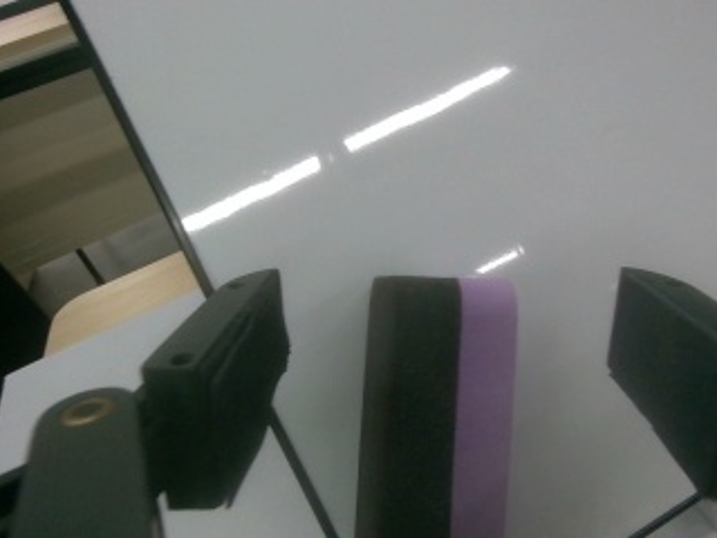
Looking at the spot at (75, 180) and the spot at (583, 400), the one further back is the spot at (75, 180).
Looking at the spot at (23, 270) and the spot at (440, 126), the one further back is the spot at (23, 270).
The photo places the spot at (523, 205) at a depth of 0.155 m.
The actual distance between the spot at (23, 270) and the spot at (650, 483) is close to 1.562 m.
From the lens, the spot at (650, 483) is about 0.154 m away.
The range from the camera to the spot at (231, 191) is 0.151 m.
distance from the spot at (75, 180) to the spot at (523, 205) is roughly 1.373 m
